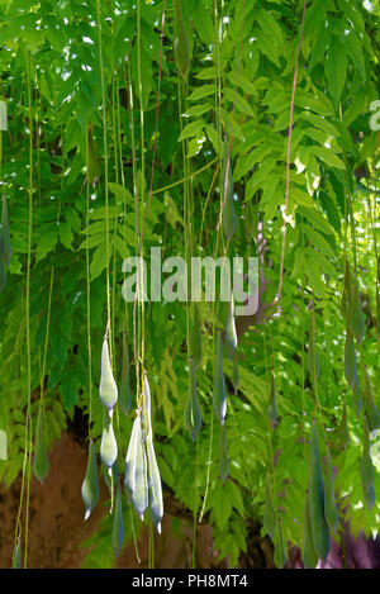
Q: How long is the green seed pod at pixel (x=317, y=502) in actual size in centimeters? Answer in JSON.
A: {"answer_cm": 13.5}
